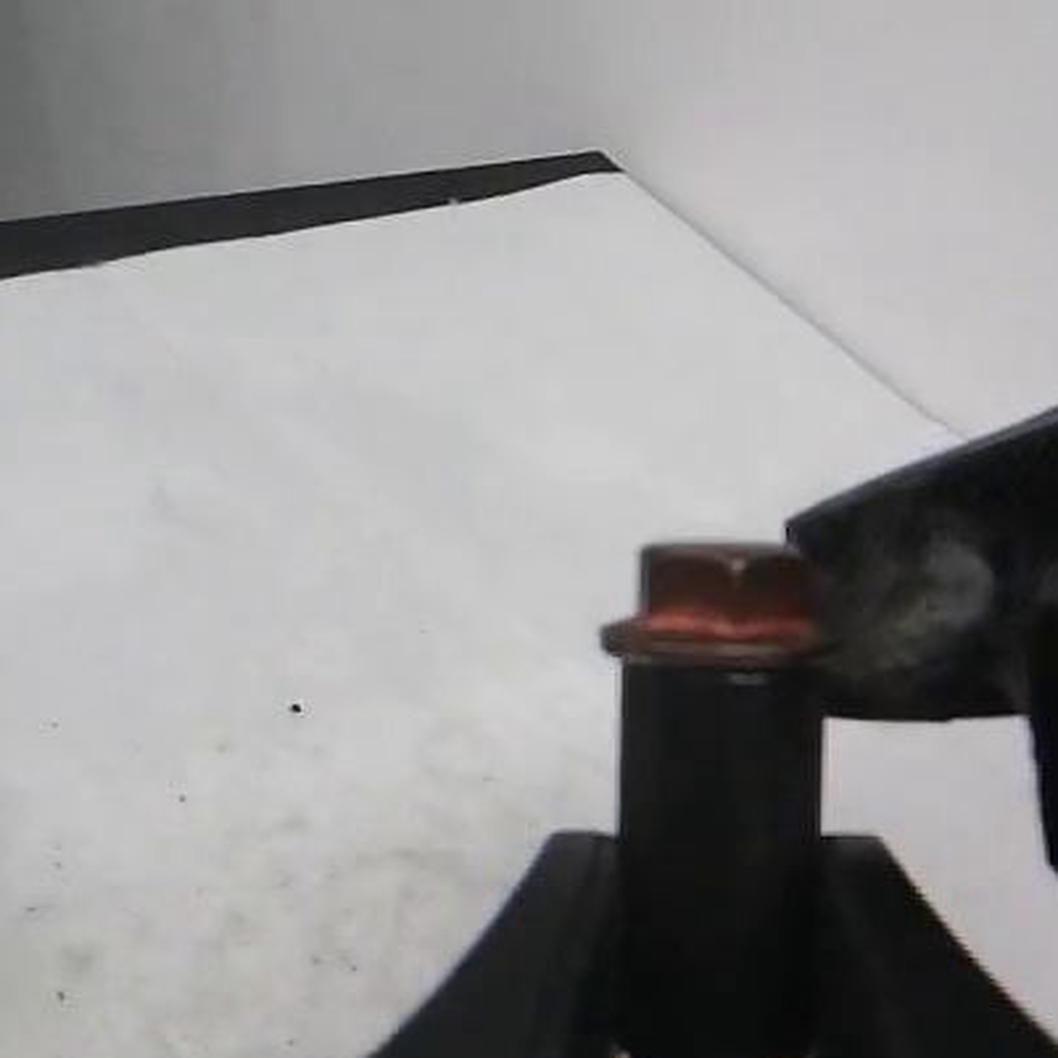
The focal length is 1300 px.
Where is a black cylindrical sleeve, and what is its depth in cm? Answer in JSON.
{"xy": [718, 795], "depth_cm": 10.4}
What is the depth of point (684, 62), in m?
0.793
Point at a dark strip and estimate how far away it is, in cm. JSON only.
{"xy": [222, 222], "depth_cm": 60.6}
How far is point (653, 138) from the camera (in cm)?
82.7
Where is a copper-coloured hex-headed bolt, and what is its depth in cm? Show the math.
Position in the image: (721, 602)
Opposite edges: (639, 604), (811, 604)
Apparent size = 811 - 639 = 172 px
Real size ≈ 1.5 cm
Distance from the camera = focal length × real size / apparent size = 1300 × 1.5 / 172 = 11.3 cm
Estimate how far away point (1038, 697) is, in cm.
9.0
